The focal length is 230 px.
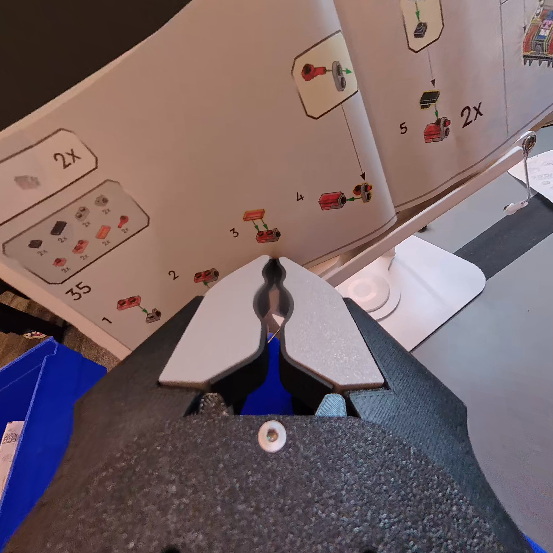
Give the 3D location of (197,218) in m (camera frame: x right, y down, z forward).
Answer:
(-0.038, -0.028, 0.111)

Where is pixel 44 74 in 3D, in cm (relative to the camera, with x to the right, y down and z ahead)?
(-8.4, -7.3, 8.4)

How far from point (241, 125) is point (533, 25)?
170mm

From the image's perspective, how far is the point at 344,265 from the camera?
0.142 metres

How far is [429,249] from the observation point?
30.5 cm

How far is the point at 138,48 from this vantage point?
85 millimetres

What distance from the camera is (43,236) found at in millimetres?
100

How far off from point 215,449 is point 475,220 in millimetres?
399

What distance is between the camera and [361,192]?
0.124m

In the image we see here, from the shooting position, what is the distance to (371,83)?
0.111m

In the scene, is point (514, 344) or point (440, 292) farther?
point (440, 292)

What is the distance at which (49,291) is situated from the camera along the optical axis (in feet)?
0.364

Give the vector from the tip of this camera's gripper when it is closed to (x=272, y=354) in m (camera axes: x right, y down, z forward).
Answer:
(-0.002, 0.078, 0.060)

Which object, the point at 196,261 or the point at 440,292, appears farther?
the point at 440,292

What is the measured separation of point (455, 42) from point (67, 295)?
227mm

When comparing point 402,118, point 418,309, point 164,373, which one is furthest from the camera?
point 418,309

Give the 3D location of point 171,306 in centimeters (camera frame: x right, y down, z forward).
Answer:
(-5.8, 1.6, 12.9)

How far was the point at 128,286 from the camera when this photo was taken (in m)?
0.119

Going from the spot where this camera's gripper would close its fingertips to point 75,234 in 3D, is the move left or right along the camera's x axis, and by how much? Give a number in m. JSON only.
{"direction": "left", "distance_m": 0.088}

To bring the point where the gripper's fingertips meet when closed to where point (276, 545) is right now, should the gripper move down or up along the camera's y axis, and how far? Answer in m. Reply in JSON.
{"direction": "down", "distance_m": 0.052}

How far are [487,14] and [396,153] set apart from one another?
73 millimetres

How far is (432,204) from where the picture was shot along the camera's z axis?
0.474 ft

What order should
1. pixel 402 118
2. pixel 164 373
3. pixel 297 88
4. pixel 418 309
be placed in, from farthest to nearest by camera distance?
pixel 418 309 → pixel 402 118 → pixel 297 88 → pixel 164 373

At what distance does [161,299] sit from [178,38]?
0.364ft

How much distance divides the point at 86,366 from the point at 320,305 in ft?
1.414

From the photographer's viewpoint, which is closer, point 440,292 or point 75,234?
point 75,234

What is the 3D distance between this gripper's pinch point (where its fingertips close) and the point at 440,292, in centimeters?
22.9
